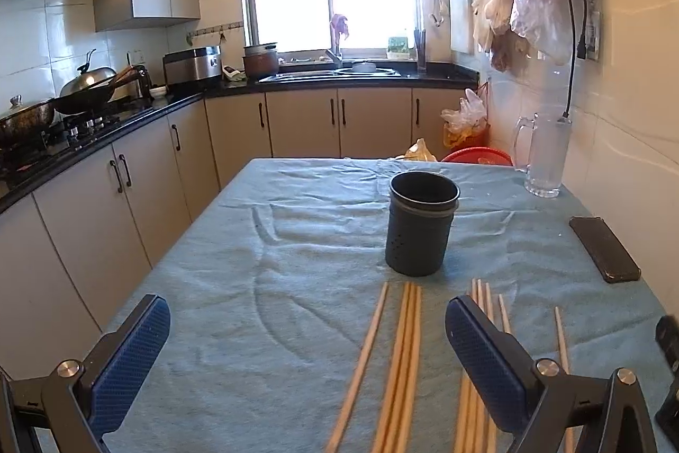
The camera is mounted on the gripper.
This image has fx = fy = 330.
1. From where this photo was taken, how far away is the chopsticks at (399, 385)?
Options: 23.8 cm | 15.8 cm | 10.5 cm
23.8 cm
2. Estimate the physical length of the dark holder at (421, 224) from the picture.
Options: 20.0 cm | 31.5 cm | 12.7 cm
12.7 cm
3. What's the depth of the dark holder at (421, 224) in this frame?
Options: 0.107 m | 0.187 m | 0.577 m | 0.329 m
0.329 m
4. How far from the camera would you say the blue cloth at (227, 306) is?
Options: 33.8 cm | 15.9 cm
33.8 cm
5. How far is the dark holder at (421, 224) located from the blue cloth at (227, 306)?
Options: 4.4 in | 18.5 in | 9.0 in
9.0 in
